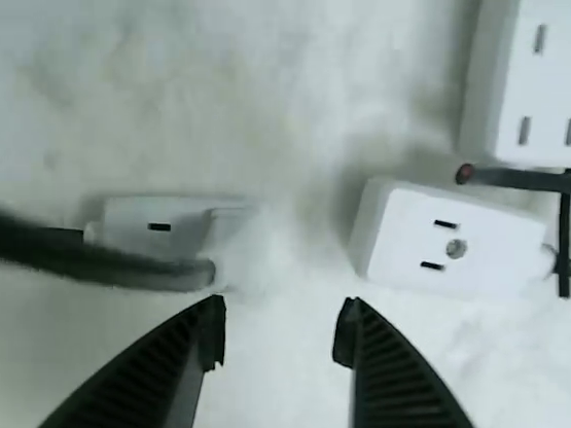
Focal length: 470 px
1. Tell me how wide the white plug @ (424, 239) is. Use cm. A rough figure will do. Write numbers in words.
Three centimetres.
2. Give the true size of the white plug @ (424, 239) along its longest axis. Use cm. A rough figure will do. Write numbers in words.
Six centimetres.
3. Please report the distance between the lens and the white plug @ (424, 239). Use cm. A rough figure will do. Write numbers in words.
Fourteen centimetres.
